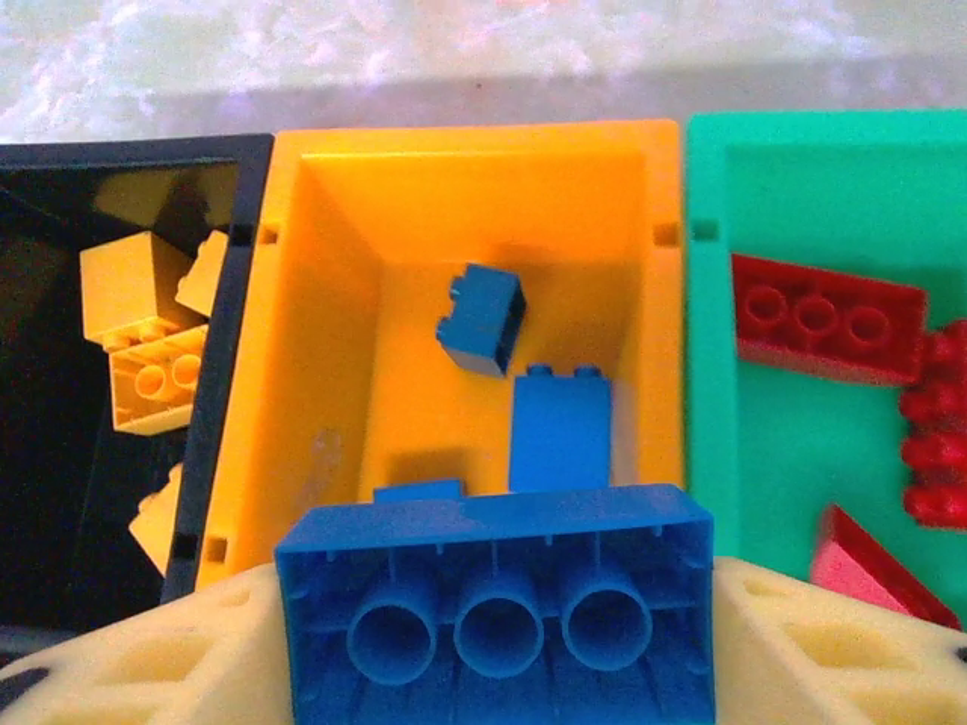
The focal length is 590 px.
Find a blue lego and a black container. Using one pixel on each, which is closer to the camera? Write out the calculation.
Blue lego: at (500, 574), depth: about 8.1 cm
Black container: at (46, 394), depth: about 22.8 cm
Depths: 8.1 < 22.8
Closer: blue lego
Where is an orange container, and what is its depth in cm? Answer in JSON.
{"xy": [325, 346], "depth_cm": 19.5}
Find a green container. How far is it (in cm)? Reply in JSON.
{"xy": [784, 468], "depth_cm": 20.5}
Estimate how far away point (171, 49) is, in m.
0.299
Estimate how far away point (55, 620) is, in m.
0.229
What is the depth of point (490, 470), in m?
0.221
